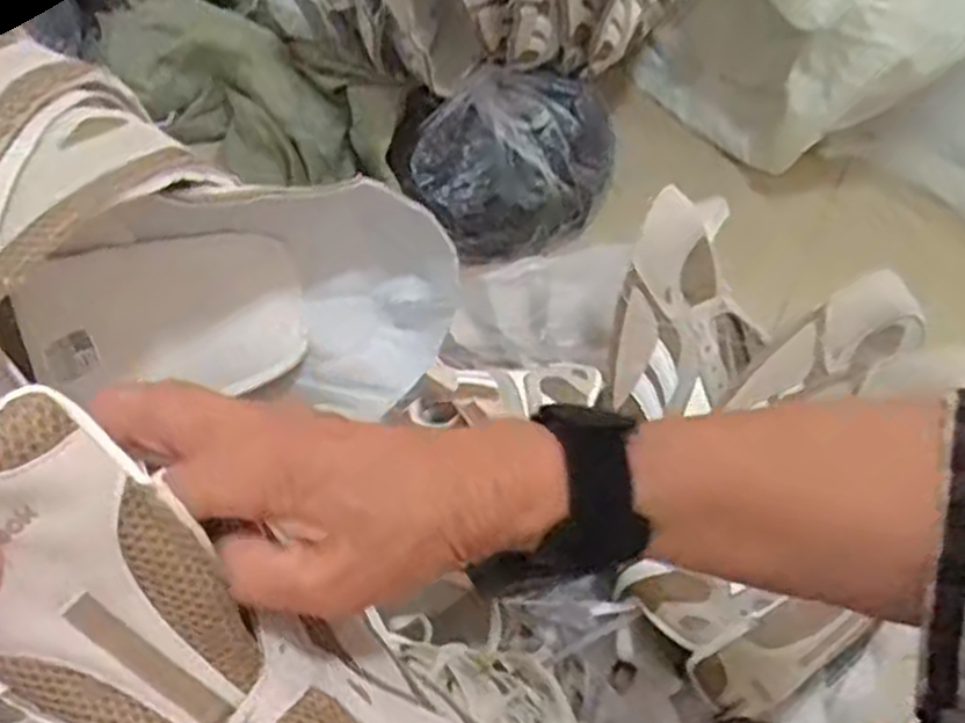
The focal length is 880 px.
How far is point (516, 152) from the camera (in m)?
0.920
